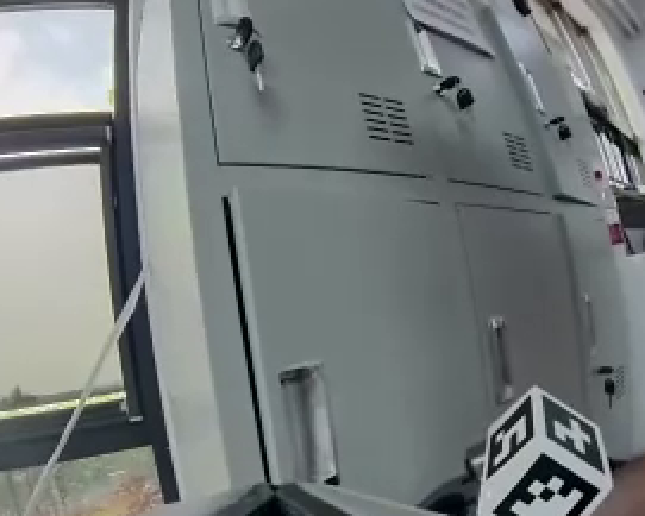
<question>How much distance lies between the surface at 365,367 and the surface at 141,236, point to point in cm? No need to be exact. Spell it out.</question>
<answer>sixty-nine centimetres</answer>
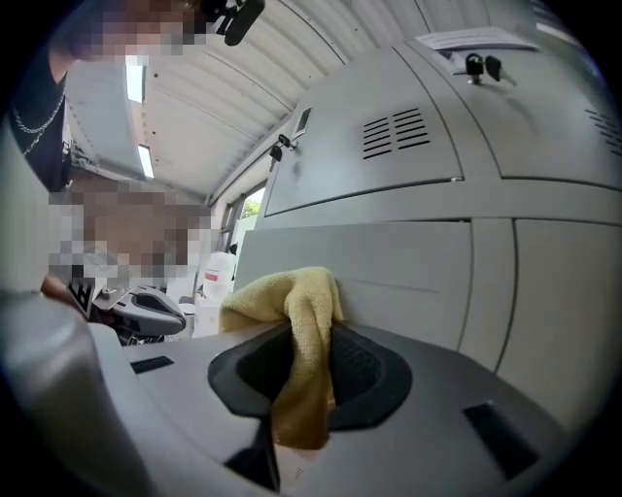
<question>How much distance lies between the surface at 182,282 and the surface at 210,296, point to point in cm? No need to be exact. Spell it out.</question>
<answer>two hundred forty-one centimetres</answer>
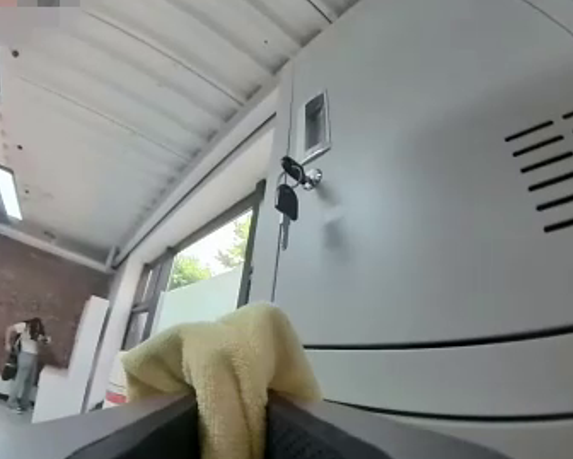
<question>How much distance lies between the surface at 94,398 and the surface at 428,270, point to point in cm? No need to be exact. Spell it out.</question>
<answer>three hundred ninety-five centimetres</answer>
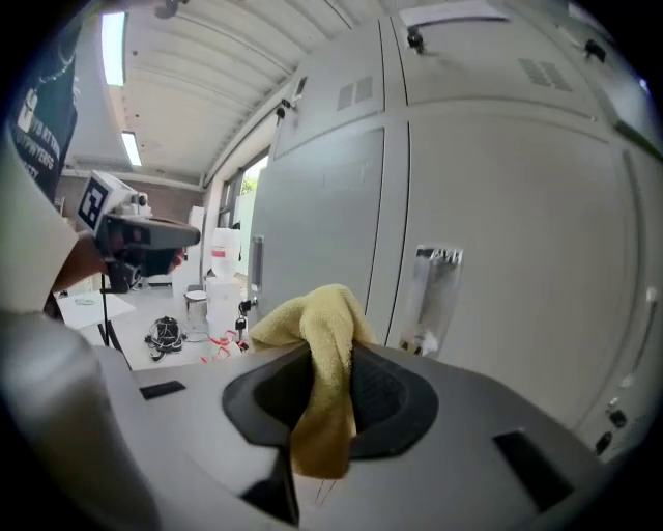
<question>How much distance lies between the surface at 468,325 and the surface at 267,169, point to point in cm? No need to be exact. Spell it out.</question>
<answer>forty-one centimetres</answer>
